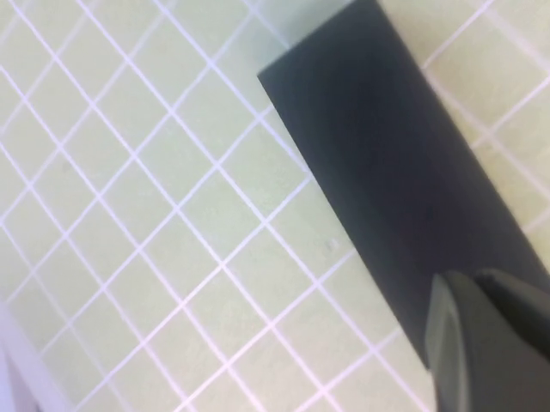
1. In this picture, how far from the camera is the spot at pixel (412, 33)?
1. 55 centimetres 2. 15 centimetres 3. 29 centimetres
3
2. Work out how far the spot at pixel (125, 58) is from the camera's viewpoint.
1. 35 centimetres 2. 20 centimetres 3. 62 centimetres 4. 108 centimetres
1
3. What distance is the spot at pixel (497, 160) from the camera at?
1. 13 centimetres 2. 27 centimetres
2
